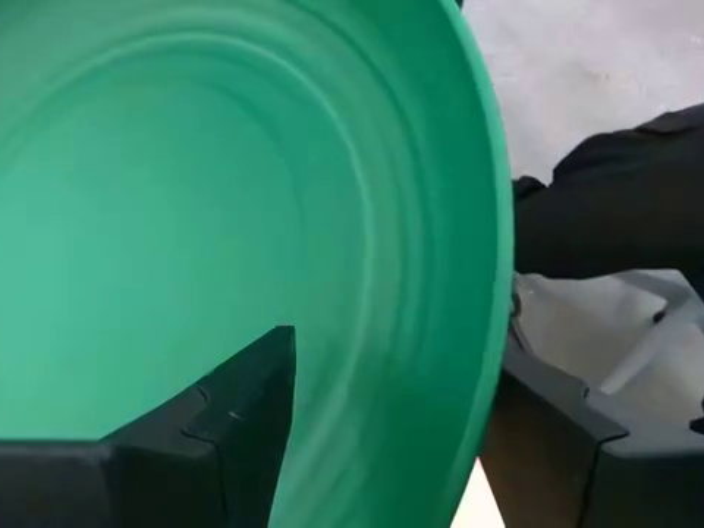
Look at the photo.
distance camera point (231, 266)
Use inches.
5.7
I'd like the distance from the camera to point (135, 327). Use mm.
150
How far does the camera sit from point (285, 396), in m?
0.091
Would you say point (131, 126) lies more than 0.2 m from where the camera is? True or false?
False
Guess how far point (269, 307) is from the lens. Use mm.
139
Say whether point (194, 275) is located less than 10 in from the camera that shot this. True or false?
True
